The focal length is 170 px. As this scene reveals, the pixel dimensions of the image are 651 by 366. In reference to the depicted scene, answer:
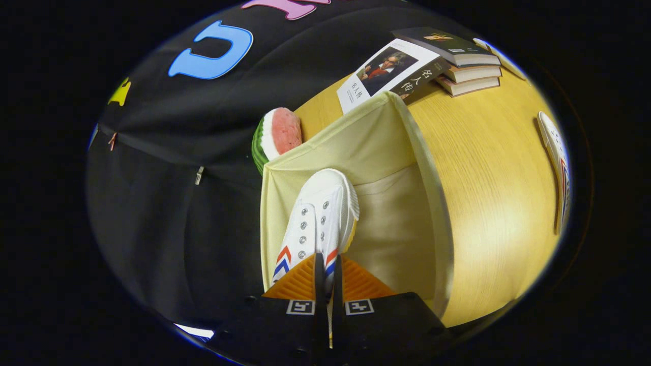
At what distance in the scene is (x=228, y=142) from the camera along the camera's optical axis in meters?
0.67

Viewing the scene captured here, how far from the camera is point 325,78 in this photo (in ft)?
1.63

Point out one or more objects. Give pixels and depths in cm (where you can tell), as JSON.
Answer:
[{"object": "white canvas sneaker", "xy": [316, 219]}, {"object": "wooden table", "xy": [489, 192]}, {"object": "watermelon-slice toy", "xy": [277, 134], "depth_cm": 36.6}, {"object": "open cream fabric storage box", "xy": [424, 203], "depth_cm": 23.4}]

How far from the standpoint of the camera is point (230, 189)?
2.725 ft

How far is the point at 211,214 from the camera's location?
70.4 centimetres

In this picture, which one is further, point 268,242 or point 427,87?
point 427,87

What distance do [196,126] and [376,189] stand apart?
0.81 m

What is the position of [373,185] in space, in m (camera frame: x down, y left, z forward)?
(-0.008, -0.080, 0.301)

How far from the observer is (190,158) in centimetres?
65.9

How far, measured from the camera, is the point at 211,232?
0.67m

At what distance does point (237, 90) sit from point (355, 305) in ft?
2.43

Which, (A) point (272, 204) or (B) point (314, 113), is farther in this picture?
(B) point (314, 113)

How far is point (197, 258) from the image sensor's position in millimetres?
547

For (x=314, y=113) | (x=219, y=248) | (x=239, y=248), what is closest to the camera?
(x=314, y=113)

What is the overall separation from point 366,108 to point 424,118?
0.661ft

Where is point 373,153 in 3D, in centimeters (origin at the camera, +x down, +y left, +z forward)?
(-5.3, -5.6, 20.5)

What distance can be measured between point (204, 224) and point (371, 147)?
0.87 m

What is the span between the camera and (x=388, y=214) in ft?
0.90
